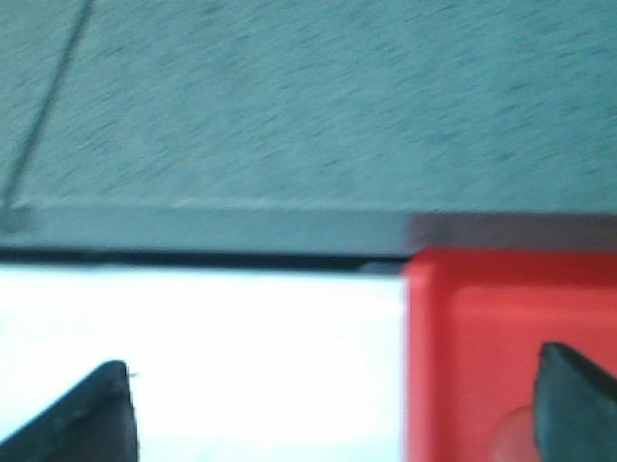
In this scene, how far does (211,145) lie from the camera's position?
0.35m

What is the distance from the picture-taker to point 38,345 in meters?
0.42

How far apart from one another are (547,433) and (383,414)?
0.26m

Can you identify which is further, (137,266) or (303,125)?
(137,266)

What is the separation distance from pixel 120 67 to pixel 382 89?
0.521ft

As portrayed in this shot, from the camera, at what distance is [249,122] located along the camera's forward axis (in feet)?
1.16

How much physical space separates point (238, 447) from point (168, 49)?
233mm

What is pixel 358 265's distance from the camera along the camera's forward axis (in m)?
0.41

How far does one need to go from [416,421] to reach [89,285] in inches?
9.17

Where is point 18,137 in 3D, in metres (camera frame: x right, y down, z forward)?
(-0.164, -0.053, 0.381)

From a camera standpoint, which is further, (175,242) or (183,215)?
(175,242)

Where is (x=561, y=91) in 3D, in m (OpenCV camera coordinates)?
(0.125, -0.069, 0.326)

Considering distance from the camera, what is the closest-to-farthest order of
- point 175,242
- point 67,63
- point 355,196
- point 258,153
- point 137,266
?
point 355,196, point 258,153, point 175,242, point 67,63, point 137,266

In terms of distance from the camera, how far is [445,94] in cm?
33.9

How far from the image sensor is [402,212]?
0.31 meters

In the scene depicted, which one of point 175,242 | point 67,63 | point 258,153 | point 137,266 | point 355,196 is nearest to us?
point 355,196

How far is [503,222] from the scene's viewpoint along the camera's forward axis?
1.000 ft

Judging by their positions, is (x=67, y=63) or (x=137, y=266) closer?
(x=67, y=63)

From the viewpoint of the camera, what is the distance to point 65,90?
394 mm

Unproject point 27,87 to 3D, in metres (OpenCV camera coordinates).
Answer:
(-0.167, -0.085, 0.401)

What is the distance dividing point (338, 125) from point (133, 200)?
112 millimetres

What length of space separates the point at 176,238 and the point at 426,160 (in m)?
0.14

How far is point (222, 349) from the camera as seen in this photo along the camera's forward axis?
39.6cm
